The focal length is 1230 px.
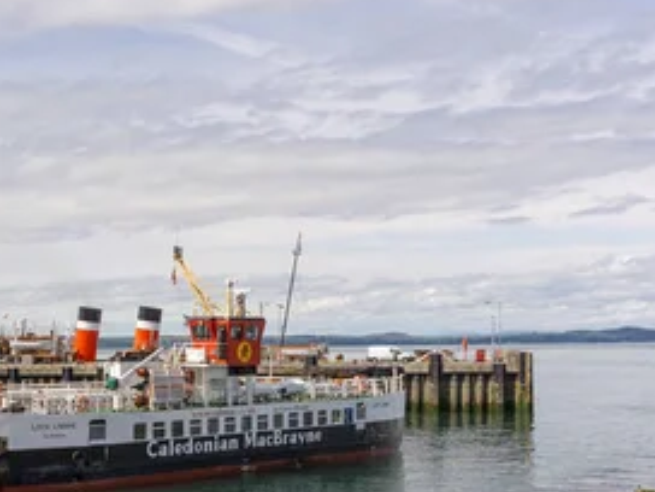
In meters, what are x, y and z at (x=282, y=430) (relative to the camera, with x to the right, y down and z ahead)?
(-1.98, 8.14, 54.64)

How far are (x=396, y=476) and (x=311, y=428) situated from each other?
4.38 metres

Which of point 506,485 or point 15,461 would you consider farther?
point 506,485

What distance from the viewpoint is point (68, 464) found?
4561 centimetres

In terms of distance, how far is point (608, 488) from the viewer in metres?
52.0

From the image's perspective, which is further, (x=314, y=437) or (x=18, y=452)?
(x=314, y=437)

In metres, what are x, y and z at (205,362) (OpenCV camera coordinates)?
(-5.28, 5.06, 53.34)

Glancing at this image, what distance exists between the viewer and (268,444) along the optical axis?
177 feet

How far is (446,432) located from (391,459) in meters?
15.1

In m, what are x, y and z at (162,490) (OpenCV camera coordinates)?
(-6.42, 9.51, 48.00)

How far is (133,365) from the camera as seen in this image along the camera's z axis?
177ft

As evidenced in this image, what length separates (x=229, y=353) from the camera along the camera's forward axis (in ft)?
177

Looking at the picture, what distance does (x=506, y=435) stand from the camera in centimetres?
7319

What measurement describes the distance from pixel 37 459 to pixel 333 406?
1680cm

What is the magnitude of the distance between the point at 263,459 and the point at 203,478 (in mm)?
3723

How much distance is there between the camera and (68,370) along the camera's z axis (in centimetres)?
7840

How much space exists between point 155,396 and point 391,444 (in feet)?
48.7

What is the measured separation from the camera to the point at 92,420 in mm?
46461

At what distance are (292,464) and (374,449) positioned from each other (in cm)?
576

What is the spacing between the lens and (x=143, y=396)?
5085cm

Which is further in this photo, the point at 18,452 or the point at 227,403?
the point at 227,403
